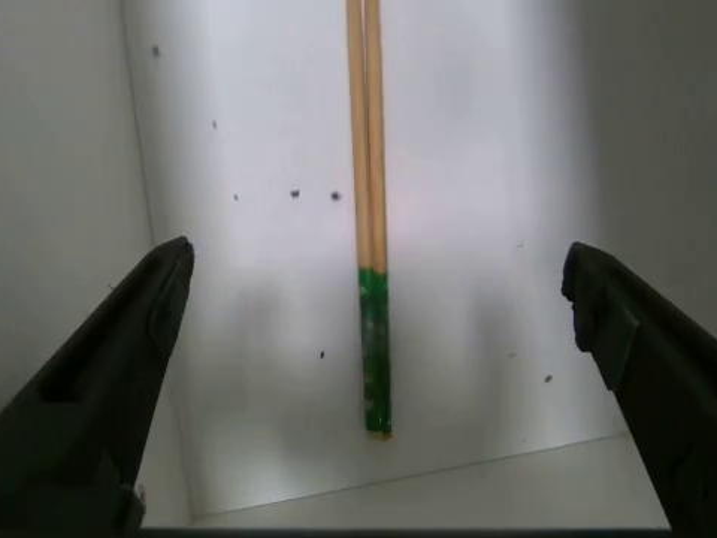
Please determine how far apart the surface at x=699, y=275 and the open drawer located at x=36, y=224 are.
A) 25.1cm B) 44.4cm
A
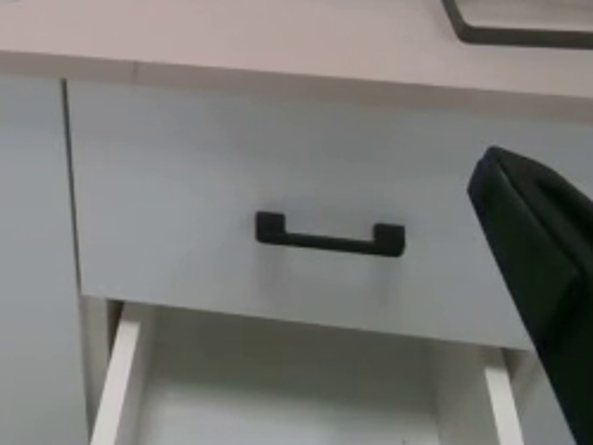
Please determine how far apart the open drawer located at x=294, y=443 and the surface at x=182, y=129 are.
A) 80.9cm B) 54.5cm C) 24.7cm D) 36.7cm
D
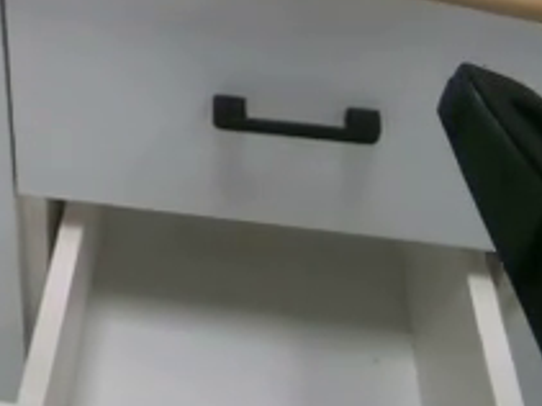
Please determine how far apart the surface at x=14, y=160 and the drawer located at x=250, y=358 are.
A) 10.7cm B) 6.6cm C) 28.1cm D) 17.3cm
C
